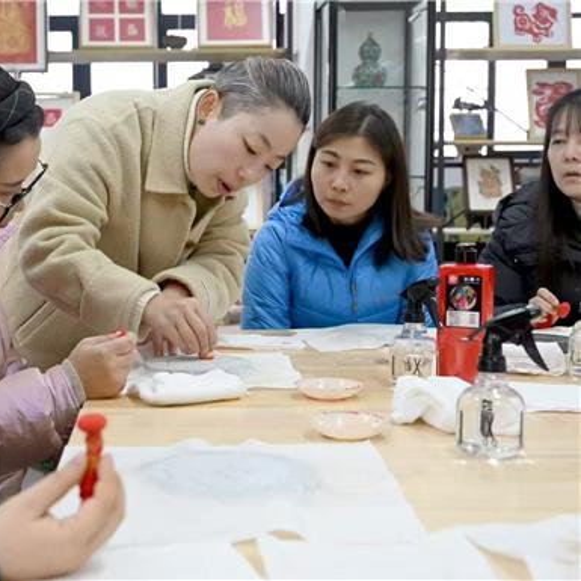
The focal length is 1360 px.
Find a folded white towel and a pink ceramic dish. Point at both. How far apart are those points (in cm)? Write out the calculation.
Folded white towel: at (184, 387), depth ≈ 189.9 cm
Pink ceramic dish: at (349, 424), depth ≈ 171.6 cm
Difference across the image ≈ 20.5 cm
Depth difference = 189.9 - 171.6 = 18.3 cm
Straight-line distance = √(difference across the image² + depth difference²) = √(20.5² + 18.3²) = 27.5 cm
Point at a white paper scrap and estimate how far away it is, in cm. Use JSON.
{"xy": [257, 494], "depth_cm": 147.6}
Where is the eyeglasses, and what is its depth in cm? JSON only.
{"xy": [18, 195], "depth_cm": 202.7}
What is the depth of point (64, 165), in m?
2.20
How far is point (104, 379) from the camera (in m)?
1.90
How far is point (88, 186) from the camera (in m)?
2.19
